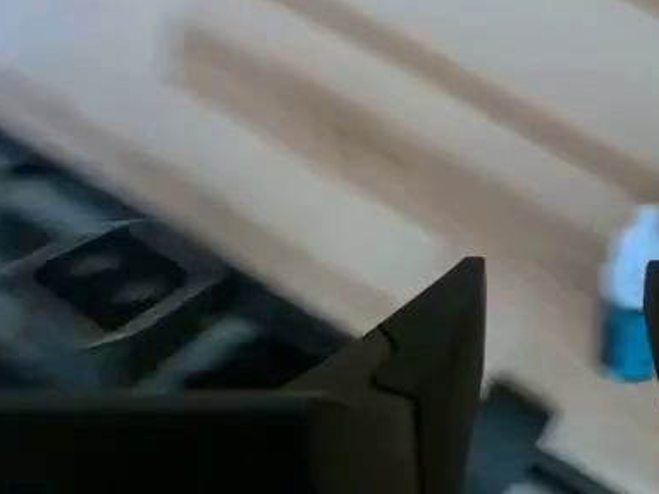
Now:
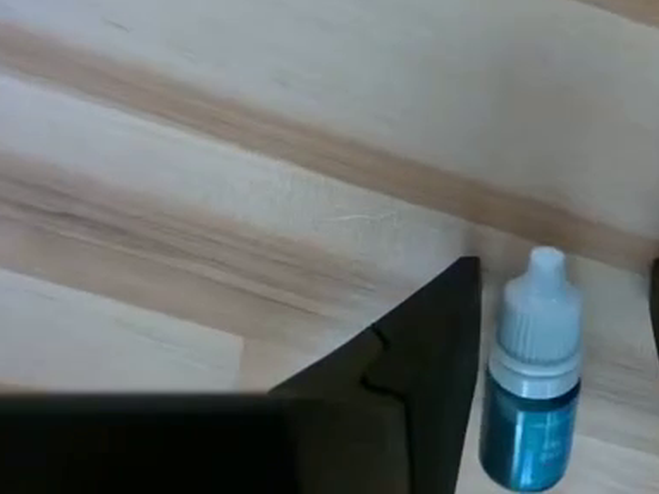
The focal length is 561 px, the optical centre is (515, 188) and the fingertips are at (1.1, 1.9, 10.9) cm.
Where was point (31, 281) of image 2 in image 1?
[342, 181]
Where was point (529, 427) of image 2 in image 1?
[635, 329]
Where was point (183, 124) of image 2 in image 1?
[460, 98]
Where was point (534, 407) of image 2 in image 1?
[635, 315]
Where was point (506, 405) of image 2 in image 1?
[615, 313]
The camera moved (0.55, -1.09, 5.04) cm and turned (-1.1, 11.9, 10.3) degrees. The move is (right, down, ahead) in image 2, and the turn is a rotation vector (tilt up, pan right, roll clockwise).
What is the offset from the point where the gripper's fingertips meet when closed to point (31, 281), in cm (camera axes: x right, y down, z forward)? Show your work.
Same point in image 1: (342, 181)
Lens distortion: small
Without the rotation = (342, 181) rotated by (1.1, -11.9, -10.3) degrees = (205, 214)
Disparity in x = 205 - 31 = 174 px
Pixels from centre = 205 - 515 = -310 px
Depth = (focal length · move right - pixels from centre · move ahead) / disparity = (561 · 0.55 - (-310) · 5.04) / 174 = (308.55 - (-1562.4)) / 174 = 1870.95 / 174 = 10.8 cm
Right of the camera = (x - centre x) · depth / focal length = (31 - 515) · 10.8 / 561 = -9.3 cm
Down from the camera = (y - centre y) · depth / focal length = (281 - 188) · 10.8 / 561 = 1.8 cm
Offset = (right, down, depth) - fingertips = (-9.3, 1.8, 10.8) - (1.1, 1.9, 10.9) = (-10.4, -0.1, -0.1) cm
Would the fingertips close on that exact spot? no
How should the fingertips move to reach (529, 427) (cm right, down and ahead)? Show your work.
Same point in image 1: (635, 329)
Lens distortion: small
Without the rotation = (635, 329) rotated by (1.1, -11.9, -10.3) degrees = (539, 301)
Disparity in y = 301 - 427 = -126 px
Pixels from centre = 301 - 188 = 113 px
Depth = (focal length · move down - pixels from centre · move ahead) / disparity = (561 · (-1.09) - 113 · 5.04) / (-126) = (-611.49 - 569.52) / (-126) = -1181.01 / (-126) = 9.4 cm
Right of the camera = (x - centre x) · depth / focal length = (529 - 515) · 9.4 / 561 = 0.2 cm
Down from the camera = (y - centre y) · depth / focal length = (427 - 188) · 9.4 / 561 = 4.0 cm
Offset = (right, down, depth) - fingertips = (0.2, 4.0, 9.4) - (1.1, 1.9, 10.9) = (-0.9, 2.1, -1.5) cm
Would the fingertips close on that exact spot? maybe
